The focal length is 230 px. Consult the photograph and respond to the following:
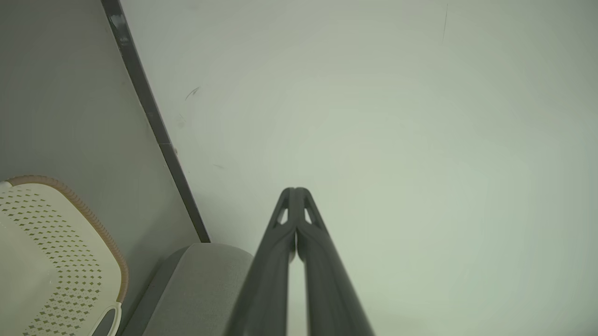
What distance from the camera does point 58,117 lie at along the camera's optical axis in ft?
1.593

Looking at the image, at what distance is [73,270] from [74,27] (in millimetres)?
578

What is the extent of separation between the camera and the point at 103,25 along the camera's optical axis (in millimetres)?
602

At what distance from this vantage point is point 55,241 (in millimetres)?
352

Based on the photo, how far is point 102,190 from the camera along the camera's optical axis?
1.830 feet

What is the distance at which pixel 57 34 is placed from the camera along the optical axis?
479mm

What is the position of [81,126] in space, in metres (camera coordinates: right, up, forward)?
(-0.535, 0.129, 0.535)

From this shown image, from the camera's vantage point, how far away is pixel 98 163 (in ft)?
1.783

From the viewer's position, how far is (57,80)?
0.479 m

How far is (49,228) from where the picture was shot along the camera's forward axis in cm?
33.7

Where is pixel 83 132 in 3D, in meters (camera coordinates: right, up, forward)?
(-0.526, 0.114, 0.534)

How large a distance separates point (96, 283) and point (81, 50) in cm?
57.0

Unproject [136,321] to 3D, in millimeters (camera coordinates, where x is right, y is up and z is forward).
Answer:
(-437, -390, 590)

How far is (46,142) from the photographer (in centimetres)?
45.8
